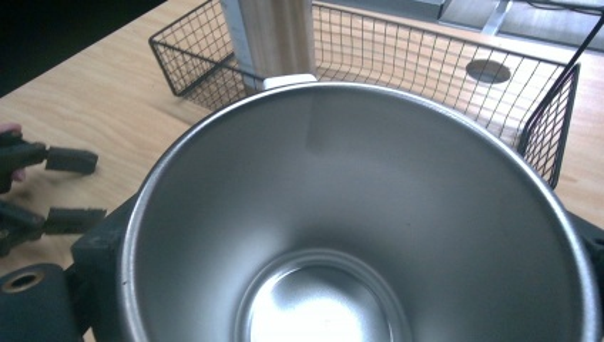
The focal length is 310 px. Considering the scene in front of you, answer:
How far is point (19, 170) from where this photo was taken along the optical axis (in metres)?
0.277

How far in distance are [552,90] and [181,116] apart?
0.381 m

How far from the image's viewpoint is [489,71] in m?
0.374

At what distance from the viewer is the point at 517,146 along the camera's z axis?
0.298 m

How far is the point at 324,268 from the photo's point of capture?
124 mm

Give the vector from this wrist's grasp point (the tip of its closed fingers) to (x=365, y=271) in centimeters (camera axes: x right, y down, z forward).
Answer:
(1.6, 3.2, 0.7)

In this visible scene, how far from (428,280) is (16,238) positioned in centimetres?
27.2

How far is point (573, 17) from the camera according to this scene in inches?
60.86

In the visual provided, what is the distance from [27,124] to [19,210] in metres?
0.220

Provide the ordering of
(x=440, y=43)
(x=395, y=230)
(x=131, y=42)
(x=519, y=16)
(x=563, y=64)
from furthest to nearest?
(x=519, y=16), (x=131, y=42), (x=440, y=43), (x=563, y=64), (x=395, y=230)

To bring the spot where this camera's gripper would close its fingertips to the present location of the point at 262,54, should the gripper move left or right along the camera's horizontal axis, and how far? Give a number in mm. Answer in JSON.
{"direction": "left", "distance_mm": 47}

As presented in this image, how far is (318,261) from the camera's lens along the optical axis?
12.5 cm

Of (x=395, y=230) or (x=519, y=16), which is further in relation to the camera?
(x=519, y=16)

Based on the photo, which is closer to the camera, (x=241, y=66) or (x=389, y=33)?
(x=241, y=66)

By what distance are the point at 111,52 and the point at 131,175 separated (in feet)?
0.902

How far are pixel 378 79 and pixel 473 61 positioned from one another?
126mm

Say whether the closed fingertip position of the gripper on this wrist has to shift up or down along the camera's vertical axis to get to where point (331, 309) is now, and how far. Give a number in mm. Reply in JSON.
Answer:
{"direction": "down", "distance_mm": 44}

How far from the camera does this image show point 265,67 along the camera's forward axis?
1.027ft

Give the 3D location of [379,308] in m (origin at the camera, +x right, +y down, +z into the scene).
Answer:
(0.029, 0.050, 0.113)

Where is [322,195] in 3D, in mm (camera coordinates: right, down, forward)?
(7, 9, 109)

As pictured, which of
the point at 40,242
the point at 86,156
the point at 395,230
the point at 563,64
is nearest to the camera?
the point at 395,230

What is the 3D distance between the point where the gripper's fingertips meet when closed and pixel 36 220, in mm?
241

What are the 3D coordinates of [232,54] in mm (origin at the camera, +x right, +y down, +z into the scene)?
(-96, -162, 432)

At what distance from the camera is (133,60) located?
0.455m

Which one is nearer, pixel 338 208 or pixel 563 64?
pixel 338 208

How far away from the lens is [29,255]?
0.269m
